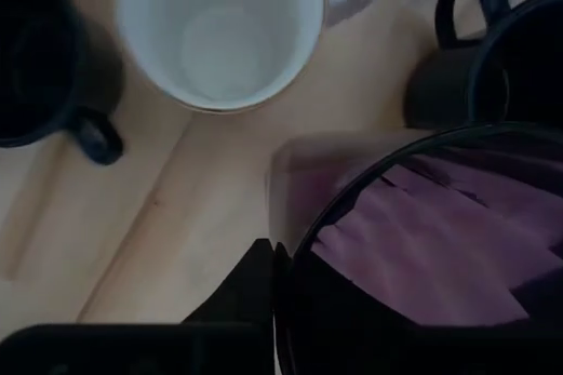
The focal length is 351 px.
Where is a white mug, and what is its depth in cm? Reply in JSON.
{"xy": [221, 43], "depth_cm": 26.5}
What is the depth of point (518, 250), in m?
0.113
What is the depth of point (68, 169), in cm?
28.0
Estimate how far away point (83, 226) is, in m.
0.290
